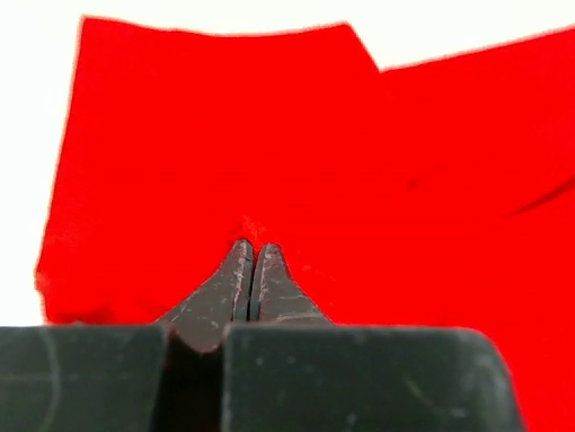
Q: Is the sleeve at (205,132) nearer the camera than point (373,358), or is it the reverse?
A: point (373,358)
Q: How far does the camera sit from point (268,210) in centimetres? Digits only.
A: 19.2
Q: Tell me the distance from the viewpoint to point (72,301). (Unit: centimetres) Digits only.
A: 18.2
Q: Camera-to-point (549,343) range in centimetres? Digits only.
A: 18.2
Q: Compute the depth of point (3,256) in camera coordinates. (Unit: centimetres) Digits only.
A: 19.9
Q: Depth to point (401,239), please. (Unit: centimetres) Digits only.
A: 19.3
Q: What distance is point (291,188) from the camera at in centimetres? Digits only.
A: 19.5
